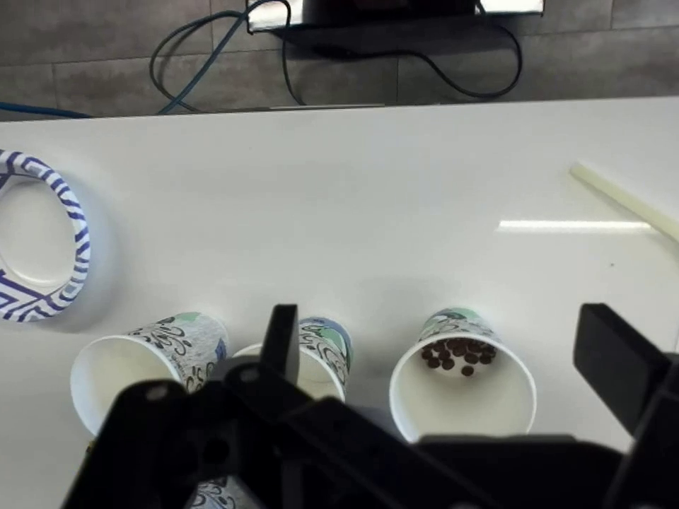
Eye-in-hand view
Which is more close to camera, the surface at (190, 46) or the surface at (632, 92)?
The surface at (632, 92)
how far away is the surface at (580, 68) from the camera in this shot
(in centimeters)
About 112.1 cm
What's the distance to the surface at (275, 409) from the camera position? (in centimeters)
About 10.1 cm
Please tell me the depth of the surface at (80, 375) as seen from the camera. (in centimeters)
About 38.3 cm
